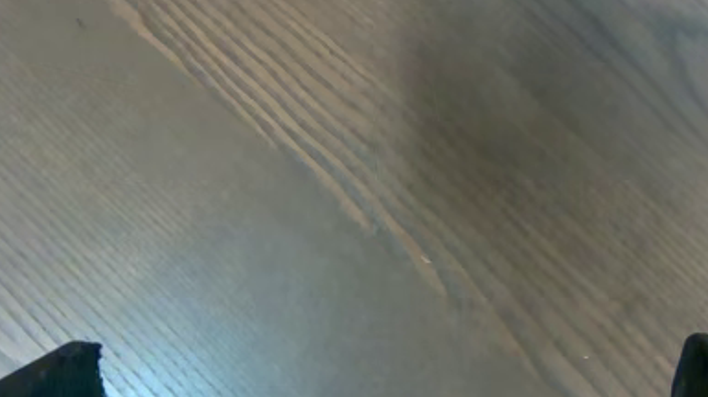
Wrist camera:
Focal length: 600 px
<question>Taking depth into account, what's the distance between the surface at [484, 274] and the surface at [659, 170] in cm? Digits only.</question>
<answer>14.4</answer>
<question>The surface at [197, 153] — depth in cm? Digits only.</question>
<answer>37.4</answer>
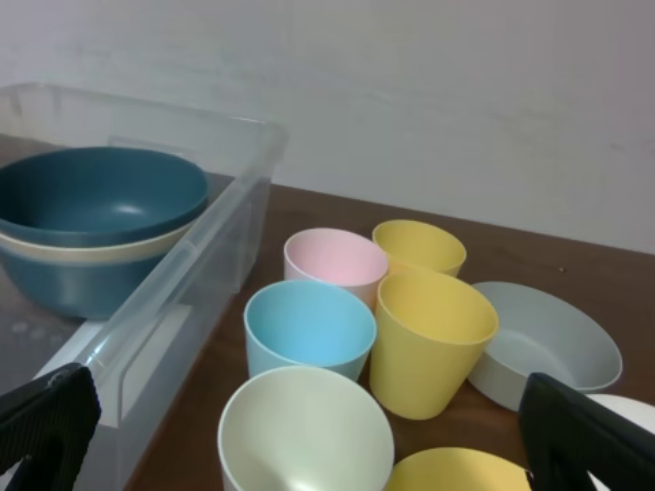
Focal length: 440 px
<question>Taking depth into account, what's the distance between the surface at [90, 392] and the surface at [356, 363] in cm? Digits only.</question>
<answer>16.2</answer>
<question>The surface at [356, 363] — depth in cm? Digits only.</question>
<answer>23.7</answer>
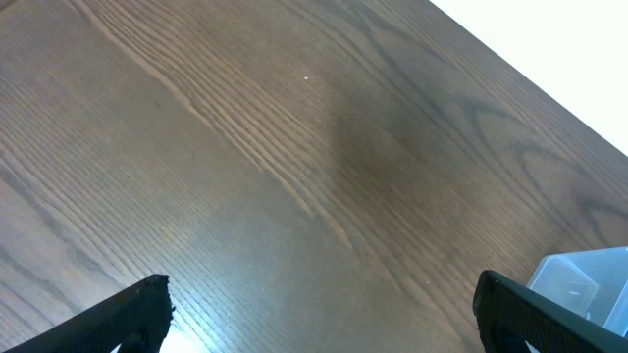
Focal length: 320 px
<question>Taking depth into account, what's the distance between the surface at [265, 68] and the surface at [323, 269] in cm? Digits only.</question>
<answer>26.0</answer>
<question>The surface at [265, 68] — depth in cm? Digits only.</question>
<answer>40.9</answer>
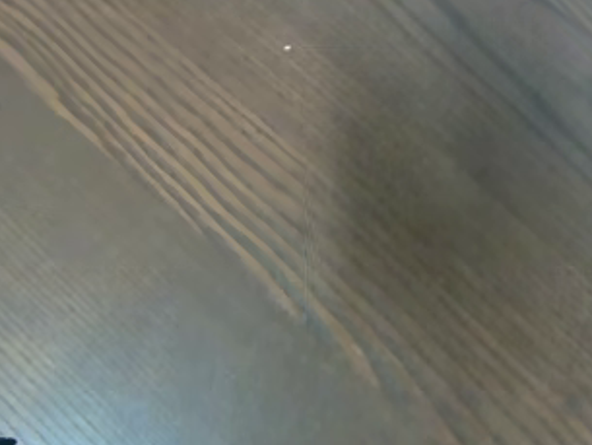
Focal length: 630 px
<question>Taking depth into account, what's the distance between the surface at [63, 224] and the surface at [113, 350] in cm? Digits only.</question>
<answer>8.0</answer>
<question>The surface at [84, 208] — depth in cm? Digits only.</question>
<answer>37.6</answer>
